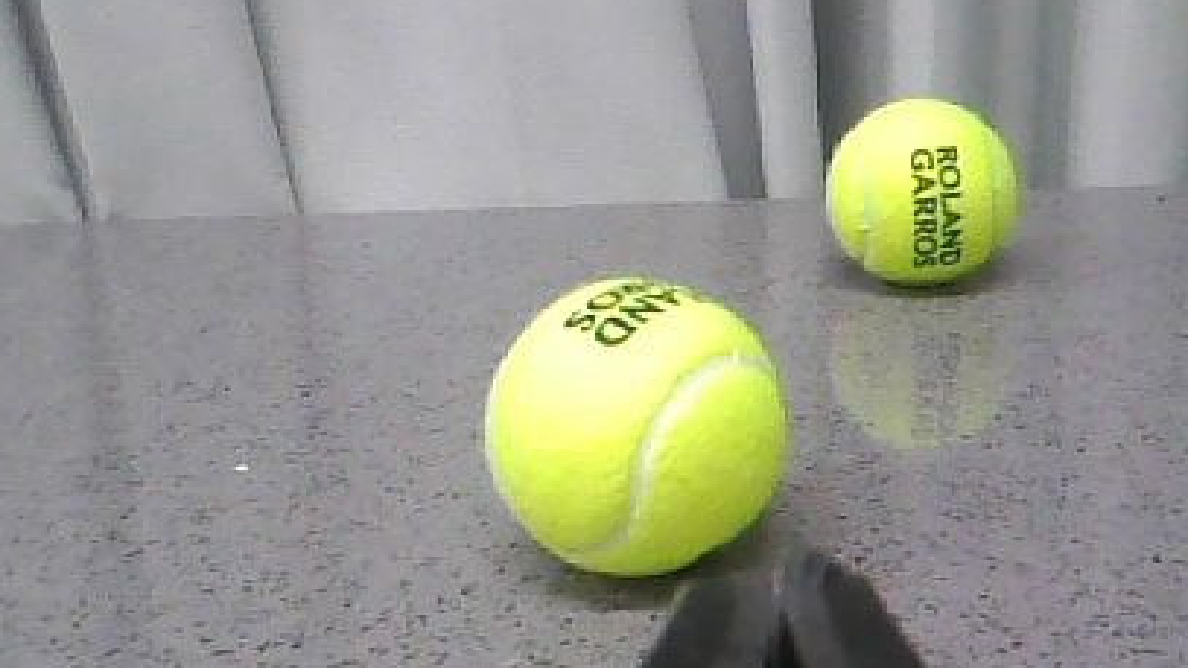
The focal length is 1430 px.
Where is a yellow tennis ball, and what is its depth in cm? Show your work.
Position in the image: (637, 424)
Edges: (486, 425), (786, 425)
Apparent size = 786 − 486 = 300 px
True size ≈ 6.7 cm
Distance = focal length × true size ÷ apparent size = 1430 × 6.7 ÷ 300 = 31.9 cm
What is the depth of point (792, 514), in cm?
36.2
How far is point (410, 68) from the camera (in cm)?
64.5
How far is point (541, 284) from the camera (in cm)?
55.8
